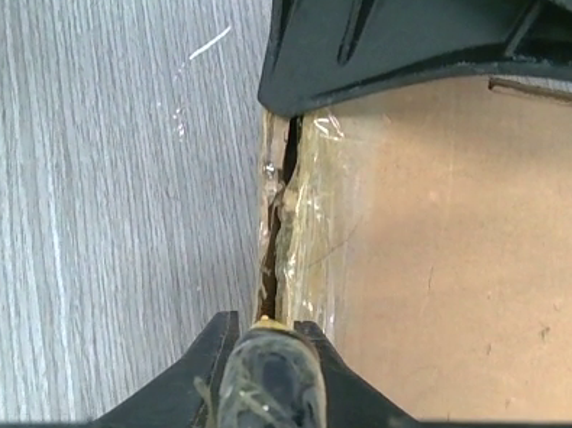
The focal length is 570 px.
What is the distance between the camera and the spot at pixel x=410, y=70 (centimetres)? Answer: around 15.3 cm
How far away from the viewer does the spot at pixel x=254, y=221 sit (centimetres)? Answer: around 23.8 cm
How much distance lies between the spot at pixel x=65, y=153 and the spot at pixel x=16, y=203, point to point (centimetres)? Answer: around 2.8 cm
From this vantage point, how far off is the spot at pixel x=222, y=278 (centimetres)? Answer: around 23.1 cm
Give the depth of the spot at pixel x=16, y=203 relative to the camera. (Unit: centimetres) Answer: around 22.4 cm
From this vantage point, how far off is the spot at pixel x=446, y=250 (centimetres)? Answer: around 18.5 cm
